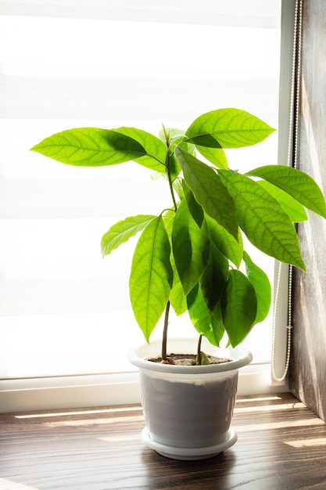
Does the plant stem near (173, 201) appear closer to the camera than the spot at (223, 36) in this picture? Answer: Yep
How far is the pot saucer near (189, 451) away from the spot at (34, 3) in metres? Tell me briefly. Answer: Roughly 0.70 metres in a straight line.
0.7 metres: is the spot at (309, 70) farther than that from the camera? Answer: Yep
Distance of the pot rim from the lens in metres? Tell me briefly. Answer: Roughly 1.27 metres.
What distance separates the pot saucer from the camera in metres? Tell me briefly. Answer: 1.16 metres.
